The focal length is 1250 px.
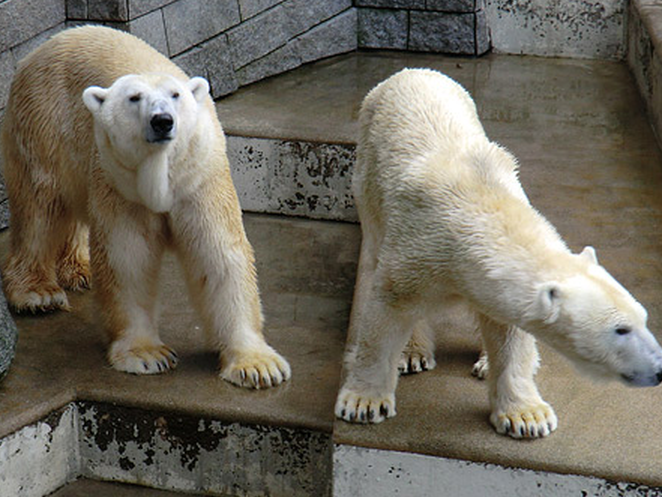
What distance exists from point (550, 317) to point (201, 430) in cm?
133

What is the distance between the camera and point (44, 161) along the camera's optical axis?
3.87 meters

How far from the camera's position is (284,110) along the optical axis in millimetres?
5534

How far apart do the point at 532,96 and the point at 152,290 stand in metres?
2.71

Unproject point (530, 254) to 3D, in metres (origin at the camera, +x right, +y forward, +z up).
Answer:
(0.42, 2.63, -0.01)

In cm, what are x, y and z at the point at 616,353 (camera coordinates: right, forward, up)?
(57, 250, -21)

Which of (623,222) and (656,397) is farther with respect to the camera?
(623,222)

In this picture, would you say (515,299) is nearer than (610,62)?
Yes

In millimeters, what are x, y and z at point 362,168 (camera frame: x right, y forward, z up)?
(85, 3367, 214)

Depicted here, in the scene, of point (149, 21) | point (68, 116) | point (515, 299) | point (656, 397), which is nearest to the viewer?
point (515, 299)

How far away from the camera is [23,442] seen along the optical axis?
11.4ft

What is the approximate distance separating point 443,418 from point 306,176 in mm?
2314

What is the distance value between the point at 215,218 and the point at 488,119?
2212 millimetres

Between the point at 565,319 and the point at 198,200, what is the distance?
1.33 meters

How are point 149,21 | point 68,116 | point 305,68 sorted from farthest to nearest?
point 305,68, point 149,21, point 68,116

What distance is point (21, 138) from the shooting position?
12.8 ft

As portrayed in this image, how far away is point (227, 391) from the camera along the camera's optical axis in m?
3.56

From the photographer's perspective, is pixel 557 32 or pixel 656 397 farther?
pixel 557 32

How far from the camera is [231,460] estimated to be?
3540 millimetres

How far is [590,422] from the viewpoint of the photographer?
9.71 feet

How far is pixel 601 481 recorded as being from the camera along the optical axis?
2.74 metres

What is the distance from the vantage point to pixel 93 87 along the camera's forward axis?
10.9ft

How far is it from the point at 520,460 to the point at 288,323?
143 cm
